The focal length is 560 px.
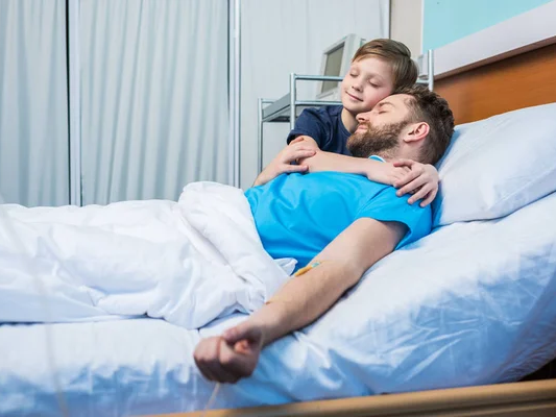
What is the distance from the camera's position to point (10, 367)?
633 mm

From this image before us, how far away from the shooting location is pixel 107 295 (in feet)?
2.70

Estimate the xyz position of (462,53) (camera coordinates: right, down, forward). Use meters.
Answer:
(0.58, -0.48, 1.73)

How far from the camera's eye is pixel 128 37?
310 cm

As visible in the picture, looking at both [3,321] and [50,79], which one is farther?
[50,79]

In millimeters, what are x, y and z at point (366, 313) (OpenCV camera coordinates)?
(118, 139, 735)

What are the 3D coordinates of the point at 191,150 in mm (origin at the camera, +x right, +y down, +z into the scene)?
(-496, -332, 3206)

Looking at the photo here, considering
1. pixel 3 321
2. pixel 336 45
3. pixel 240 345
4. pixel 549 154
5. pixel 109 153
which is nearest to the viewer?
pixel 240 345

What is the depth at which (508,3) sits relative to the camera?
1.65 m

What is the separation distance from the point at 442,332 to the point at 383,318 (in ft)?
0.28

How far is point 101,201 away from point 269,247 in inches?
88.3

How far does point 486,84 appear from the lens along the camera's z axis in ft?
5.40

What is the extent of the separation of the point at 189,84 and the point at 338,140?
5.98ft

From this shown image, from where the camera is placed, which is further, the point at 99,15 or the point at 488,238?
the point at 99,15

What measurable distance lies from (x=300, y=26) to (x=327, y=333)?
110 inches

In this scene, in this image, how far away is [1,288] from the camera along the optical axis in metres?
0.74

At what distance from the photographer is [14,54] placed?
4.05ft

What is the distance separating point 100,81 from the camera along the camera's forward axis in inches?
121

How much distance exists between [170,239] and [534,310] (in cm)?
57

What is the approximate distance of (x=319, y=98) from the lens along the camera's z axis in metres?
2.68

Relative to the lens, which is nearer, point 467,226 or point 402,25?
point 467,226

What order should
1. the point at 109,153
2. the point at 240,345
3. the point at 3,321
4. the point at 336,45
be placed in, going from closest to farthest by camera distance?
the point at 240,345, the point at 3,321, the point at 336,45, the point at 109,153

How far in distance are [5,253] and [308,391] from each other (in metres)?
0.46
